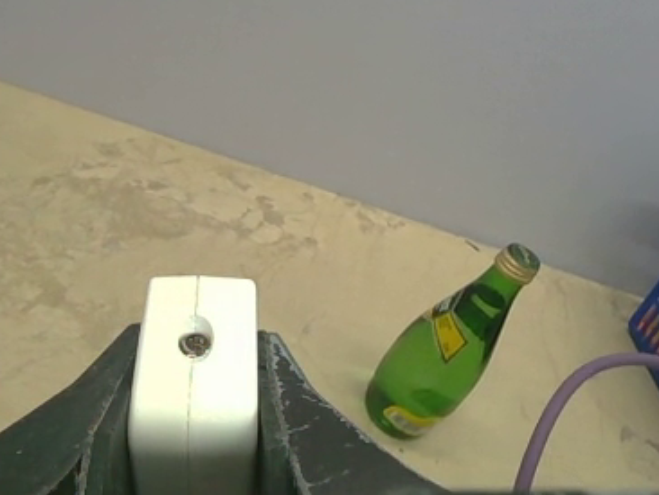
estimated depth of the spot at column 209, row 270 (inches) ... 24.9
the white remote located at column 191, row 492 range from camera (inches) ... 4.2
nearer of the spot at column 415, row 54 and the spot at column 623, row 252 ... spot at column 415, row 54
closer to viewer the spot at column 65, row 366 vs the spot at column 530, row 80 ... spot at column 65, row 366
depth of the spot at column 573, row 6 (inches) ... 27.7
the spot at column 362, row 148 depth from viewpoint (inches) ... 31.2
